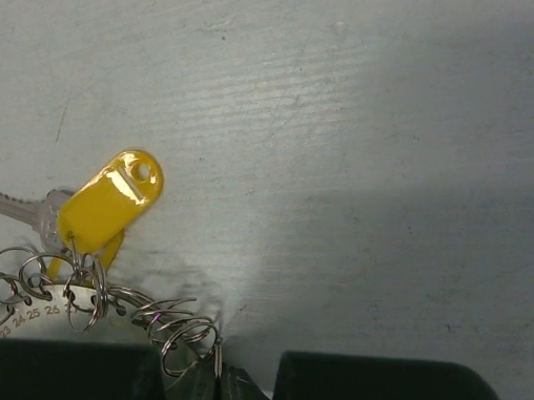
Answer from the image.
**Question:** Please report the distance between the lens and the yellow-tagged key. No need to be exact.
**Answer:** 6 inches

